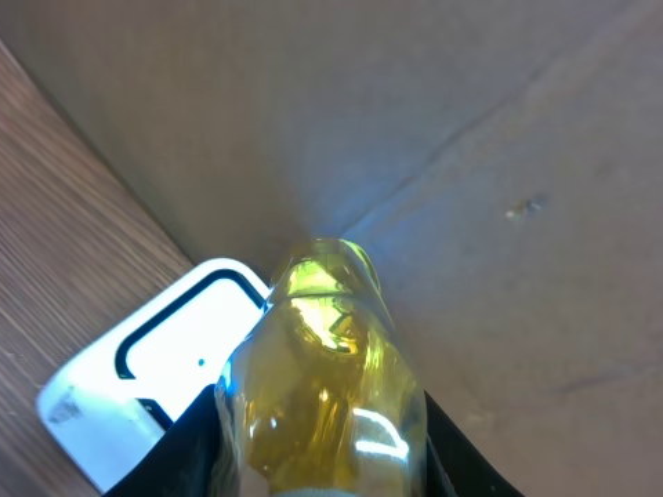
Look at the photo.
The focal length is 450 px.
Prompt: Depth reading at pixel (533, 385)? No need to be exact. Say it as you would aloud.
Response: ten inches

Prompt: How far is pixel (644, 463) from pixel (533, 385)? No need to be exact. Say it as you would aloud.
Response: three inches

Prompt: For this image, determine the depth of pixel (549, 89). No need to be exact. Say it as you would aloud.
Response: seven inches

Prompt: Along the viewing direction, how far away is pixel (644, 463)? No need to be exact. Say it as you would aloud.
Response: nine inches

